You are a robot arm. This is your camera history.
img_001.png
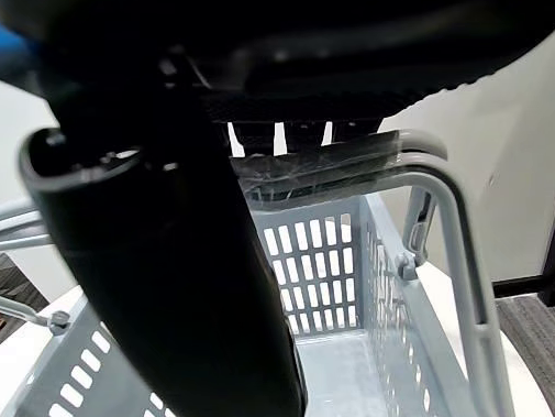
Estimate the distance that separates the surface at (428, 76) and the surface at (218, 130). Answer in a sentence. The 3D distance between the surface at (428, 76) and the surface at (218, 130) comes to 42mm.
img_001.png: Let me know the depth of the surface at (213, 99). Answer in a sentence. The surface at (213, 99) sits 66mm from the camera.
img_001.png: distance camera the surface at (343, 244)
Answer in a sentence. The z-distance from the camera to the surface at (343, 244) is 346mm.
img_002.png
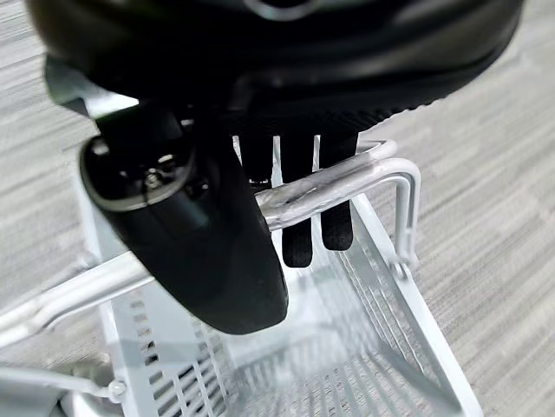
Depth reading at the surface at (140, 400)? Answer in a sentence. The surface at (140, 400) appears at a camera distance of 222mm.
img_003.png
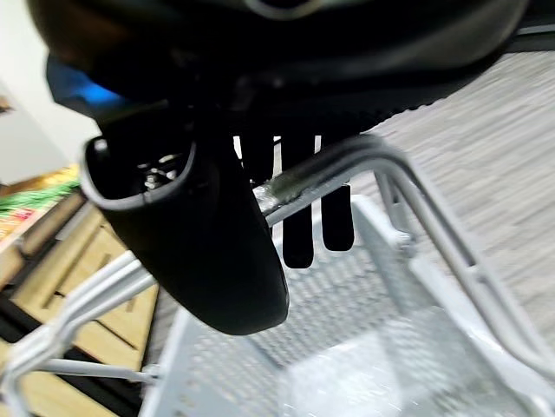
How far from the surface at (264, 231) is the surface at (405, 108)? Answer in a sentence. As the crow flies, the surface at (405, 108) to the surface at (264, 231) is 46mm.
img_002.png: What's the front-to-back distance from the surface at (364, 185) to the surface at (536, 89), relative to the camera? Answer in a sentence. The depth of the surface at (536, 89) exceeds that of the surface at (364, 185) by 768mm.
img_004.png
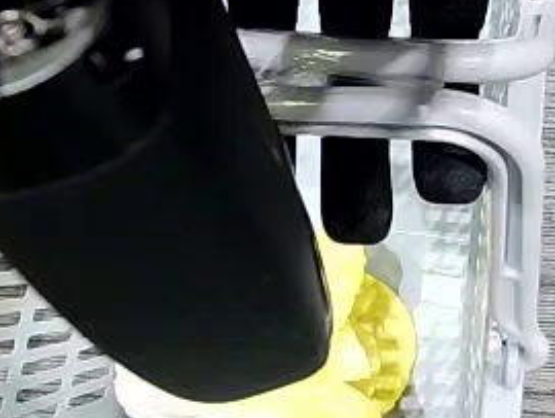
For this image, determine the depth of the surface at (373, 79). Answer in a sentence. The camera sees the surface at (373, 79) at a depth of 101mm.
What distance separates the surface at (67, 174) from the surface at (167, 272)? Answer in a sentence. The surface at (67, 174) and the surface at (167, 272) are 21mm apart.
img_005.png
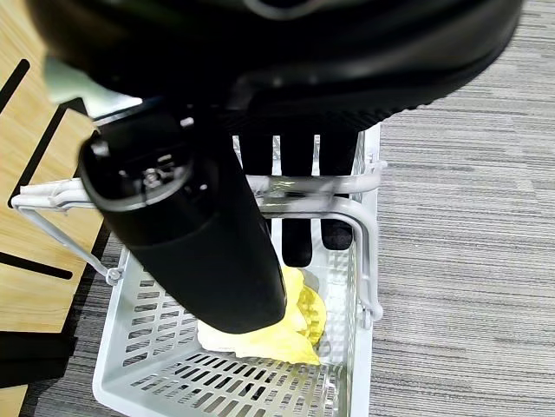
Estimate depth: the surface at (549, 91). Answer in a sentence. Looking through the camera, the surface at (549, 91) is about 800mm away.
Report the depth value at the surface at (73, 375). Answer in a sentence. The surface at (73, 375) sits 570mm from the camera.
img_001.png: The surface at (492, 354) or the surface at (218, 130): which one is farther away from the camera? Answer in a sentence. Looking at the surface at (492, 354) and the surface at (218, 130), the one further back is the surface at (492, 354).
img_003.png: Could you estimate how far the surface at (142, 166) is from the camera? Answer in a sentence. The distance between the camera and the surface at (142, 166) comes out to 60mm.
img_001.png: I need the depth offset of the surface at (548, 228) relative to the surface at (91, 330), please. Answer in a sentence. The surface at (548, 228) is more remote from the camera than the surface at (91, 330) by 487mm.
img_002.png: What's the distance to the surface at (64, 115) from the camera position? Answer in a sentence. The camera sees the surface at (64, 115) at a depth of 811mm.
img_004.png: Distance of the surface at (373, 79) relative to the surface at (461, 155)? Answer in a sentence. The direct distance between the surface at (461, 155) and the surface at (373, 79) works out to 28mm.
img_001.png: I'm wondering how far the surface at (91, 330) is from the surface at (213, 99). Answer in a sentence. The direct distance between the surface at (213, 99) and the surface at (91, 330) works out to 259mm.
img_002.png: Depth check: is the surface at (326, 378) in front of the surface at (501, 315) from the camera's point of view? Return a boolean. true
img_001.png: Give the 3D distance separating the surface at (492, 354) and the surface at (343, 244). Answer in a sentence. The direct distance between the surface at (492, 354) and the surface at (343, 244) works out to 240mm.
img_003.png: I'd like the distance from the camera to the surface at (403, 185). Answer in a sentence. The z-distance from the camera to the surface at (403, 185) is 123mm.
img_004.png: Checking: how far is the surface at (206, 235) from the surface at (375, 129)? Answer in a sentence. The direct distance between the surface at (206, 235) and the surface at (375, 129) works out to 42mm.
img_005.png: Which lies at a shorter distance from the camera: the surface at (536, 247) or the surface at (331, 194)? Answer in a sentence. Of the surface at (331, 194) and the surface at (536, 247), the one nearer the lens is the surface at (331, 194).
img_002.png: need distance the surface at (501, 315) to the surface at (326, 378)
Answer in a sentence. Going straight from the surface at (501, 315) to the surface at (326, 378) covers 501mm.
